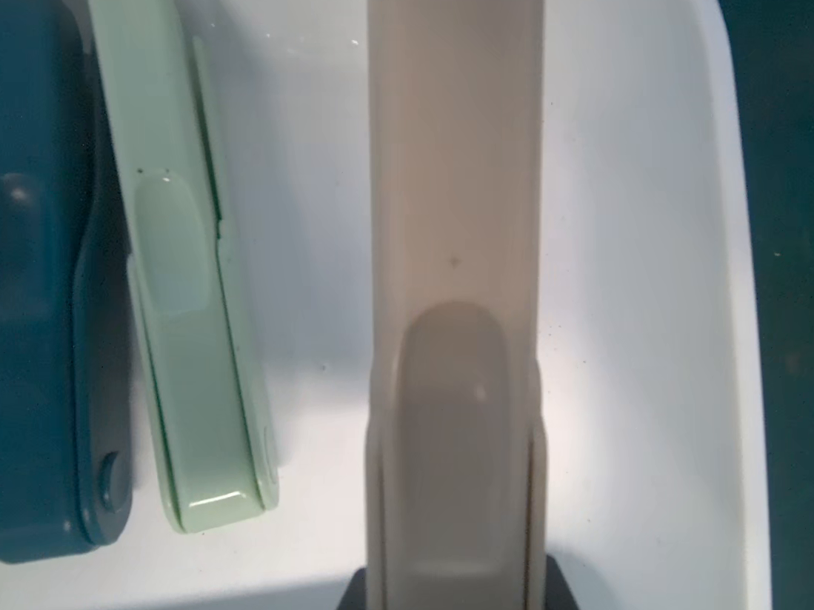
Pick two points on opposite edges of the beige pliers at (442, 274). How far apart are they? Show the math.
Physical span ~ 2.0 cm
Endpoints: (373, 274), (538, 274)
Span in the image = 538 - 373 = 165 px
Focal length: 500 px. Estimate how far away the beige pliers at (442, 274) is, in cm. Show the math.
Distance = focal length * physical span / span in the image = 500 * 2.0 / 165 = 6.1 cm
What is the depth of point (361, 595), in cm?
8.2
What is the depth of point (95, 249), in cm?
12.6
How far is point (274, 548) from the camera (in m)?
0.160
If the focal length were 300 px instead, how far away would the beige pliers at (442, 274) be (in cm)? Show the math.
Distance = focal length * physical span / span in the image = 300 * 2.0 / 165 = 3.6 cm
